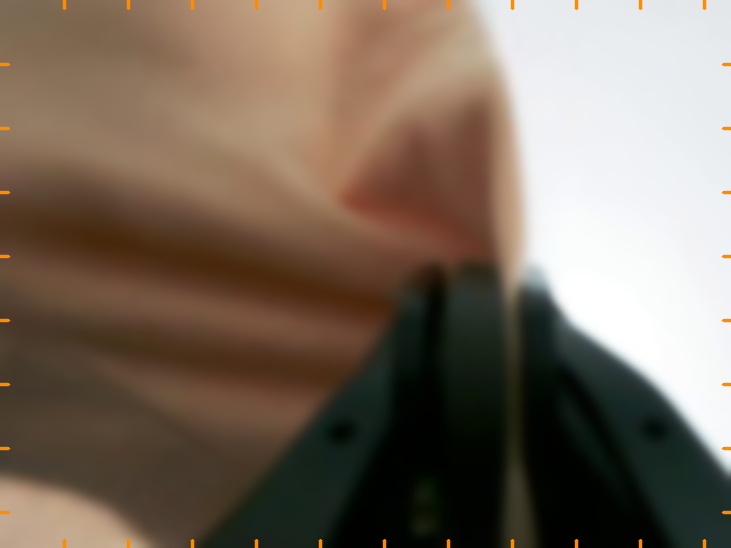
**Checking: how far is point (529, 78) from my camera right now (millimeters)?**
191 millimeters.

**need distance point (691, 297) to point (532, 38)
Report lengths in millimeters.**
83 millimeters.

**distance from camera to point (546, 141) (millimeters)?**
194 millimeters.

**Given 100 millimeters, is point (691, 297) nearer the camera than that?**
Nope.

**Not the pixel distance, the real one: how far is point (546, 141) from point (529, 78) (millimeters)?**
16 millimeters.

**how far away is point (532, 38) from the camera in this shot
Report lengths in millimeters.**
190 millimeters.

